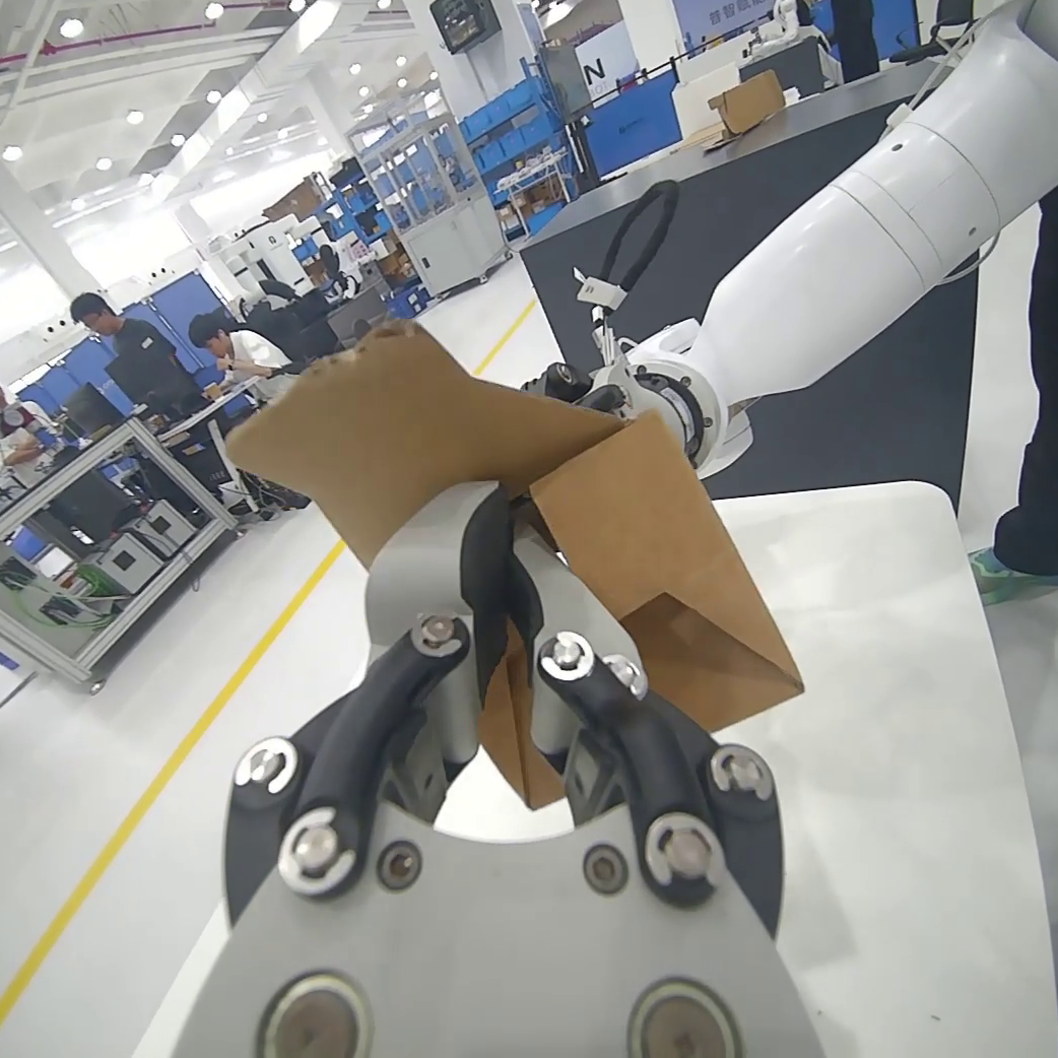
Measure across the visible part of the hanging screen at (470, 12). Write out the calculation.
True size ≈ 60.3 cm
Endpoints: (437, 27), (492, 4)
Size in pixels = √((492 - 437)² + (27 - 4)²) = 60 px
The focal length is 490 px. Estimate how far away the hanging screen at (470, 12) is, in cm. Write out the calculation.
Distance from the camera = focal length × true size / size in pixels = 490 × 60.3 / 60 = 492.4 cm
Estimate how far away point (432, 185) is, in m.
4.890
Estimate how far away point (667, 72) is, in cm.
475.8
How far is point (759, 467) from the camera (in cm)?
111.4
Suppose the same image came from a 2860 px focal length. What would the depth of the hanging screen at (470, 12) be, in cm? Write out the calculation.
Distance from the camera = focal length × true size / size in pixels = 2860 × 60.3 / 60 = 2874.3 cm
